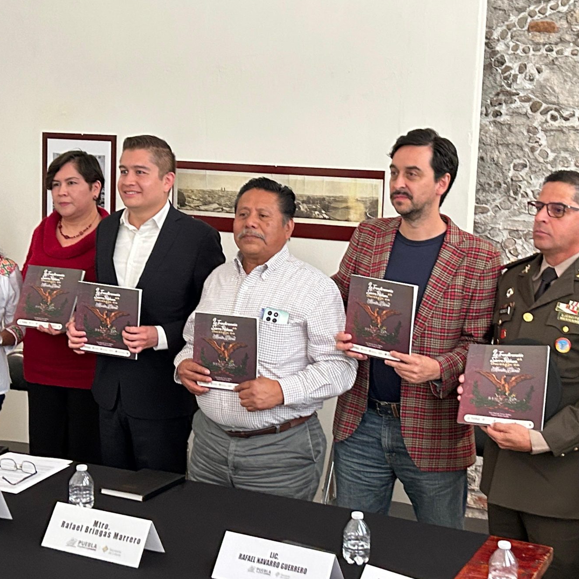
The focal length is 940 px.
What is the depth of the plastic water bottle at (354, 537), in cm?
218.0
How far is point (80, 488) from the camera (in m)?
2.475
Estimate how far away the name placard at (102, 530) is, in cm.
221.1
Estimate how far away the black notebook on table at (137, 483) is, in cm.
263.5
